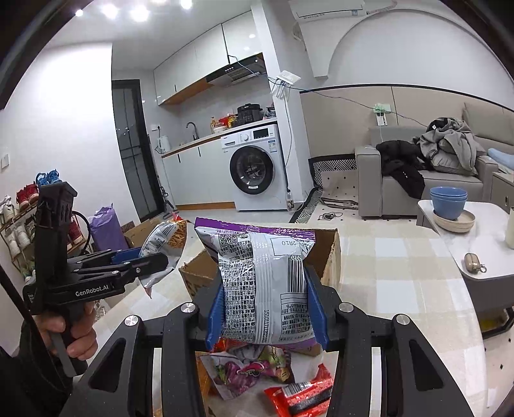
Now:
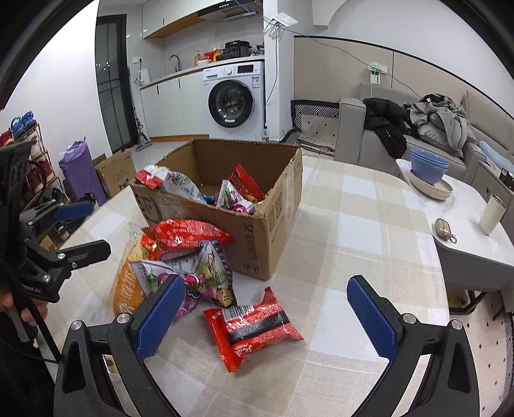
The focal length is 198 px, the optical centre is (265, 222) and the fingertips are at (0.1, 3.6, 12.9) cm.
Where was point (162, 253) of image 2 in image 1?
[229, 347]
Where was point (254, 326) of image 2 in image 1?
[313, 399]
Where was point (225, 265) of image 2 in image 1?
[285, 350]
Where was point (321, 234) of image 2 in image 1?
[360, 303]
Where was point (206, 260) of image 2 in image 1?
[269, 350]
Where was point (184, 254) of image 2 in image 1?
[246, 344]
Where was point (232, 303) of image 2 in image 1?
[290, 379]
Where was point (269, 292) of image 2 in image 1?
[322, 368]
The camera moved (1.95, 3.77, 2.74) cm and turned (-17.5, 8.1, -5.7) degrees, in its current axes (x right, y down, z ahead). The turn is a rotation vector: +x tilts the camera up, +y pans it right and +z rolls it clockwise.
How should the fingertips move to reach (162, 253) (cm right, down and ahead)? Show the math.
Match in image 1: (229, 347)
Lens distortion: too large to triangulate
Depth ≈ 15.8 cm
Right of the camera ≈ -9.3 cm
Down from the camera ≈ 2.8 cm
From the fingertips = (right, down, depth) - fingertips = (-9.3, 2.8, 15.8) - (0.1, 3.6, 12.9) = (-9.4, -0.8, 2.9) cm
If I closed now, would that point be between the fingertips? no
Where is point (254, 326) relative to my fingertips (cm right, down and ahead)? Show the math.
Match in image 1: (313, 399)
Lens distortion: too large to triangulate
Depth ≈ 16.2 cm
Right of the camera ≈ -1.0 cm
Down from the camera ≈ 9.5 cm
From the fingertips = (right, down, depth) - fingertips = (-1.0, 9.5, 16.2) - (0.1, 3.6, 12.9) = (-1.1, 5.9, 3.3) cm
If I closed now, would that point be between the fingertips? no
